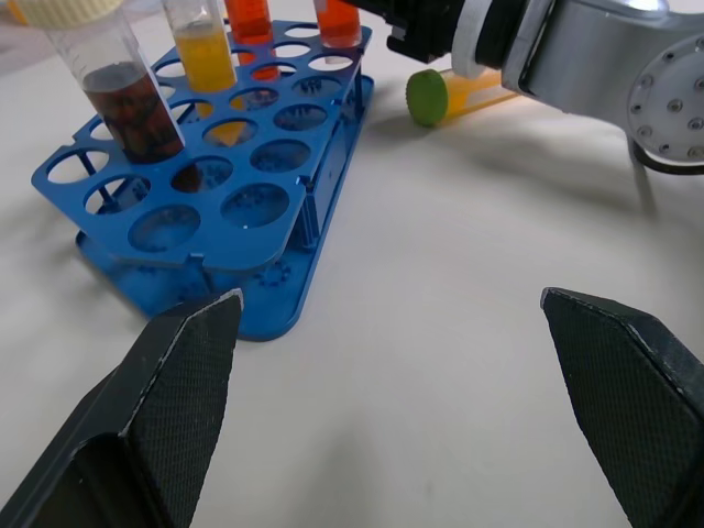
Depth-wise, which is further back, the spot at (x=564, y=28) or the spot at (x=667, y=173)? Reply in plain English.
Checking the spot at (x=564, y=28) against the spot at (x=667, y=173), the farther from the camera turns out to be the spot at (x=667, y=173).
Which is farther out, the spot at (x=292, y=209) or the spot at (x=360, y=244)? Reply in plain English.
In terms of distance to the camera, between the spot at (x=292, y=209) and the spot at (x=360, y=244) the larger belongs to the spot at (x=360, y=244).
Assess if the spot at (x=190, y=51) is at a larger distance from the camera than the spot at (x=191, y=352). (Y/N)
Y
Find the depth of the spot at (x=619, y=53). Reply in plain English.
The picture puts the spot at (x=619, y=53) at a depth of 19.8 centimeters.
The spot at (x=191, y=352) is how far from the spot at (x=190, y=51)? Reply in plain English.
The 3D distance between the spot at (x=190, y=51) and the spot at (x=191, y=352) comes to 22.3 centimeters.
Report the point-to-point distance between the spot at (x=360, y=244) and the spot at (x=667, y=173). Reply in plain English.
A string stretched from the spot at (x=360, y=244) to the spot at (x=667, y=173) would measure 18.0 centimeters.
